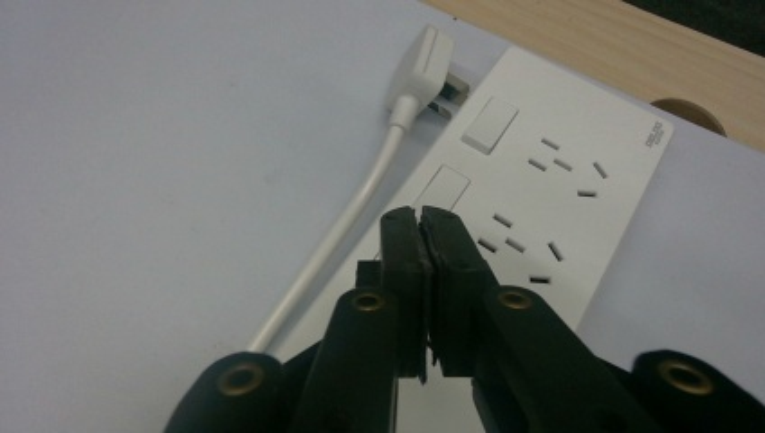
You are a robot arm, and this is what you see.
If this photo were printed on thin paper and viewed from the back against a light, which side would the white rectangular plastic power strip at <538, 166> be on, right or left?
left
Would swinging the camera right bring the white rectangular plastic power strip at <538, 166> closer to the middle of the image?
yes
